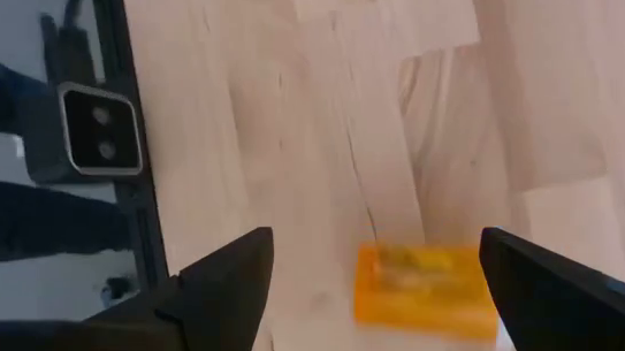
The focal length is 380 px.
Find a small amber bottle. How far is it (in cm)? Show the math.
Position in the image: (424, 292)
Edge pixels: (425, 334), (426, 246)
Size in the image = √((426 - 425)² + (334 - 246)²) = 88 px
Physical size ≈ 4.5 cm
Depth = focal length · physical size / size in the image = 380 · 4.5 / 88 = 19.4 cm
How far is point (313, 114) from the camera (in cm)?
20.3
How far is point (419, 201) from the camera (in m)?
0.19
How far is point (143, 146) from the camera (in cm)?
21.3
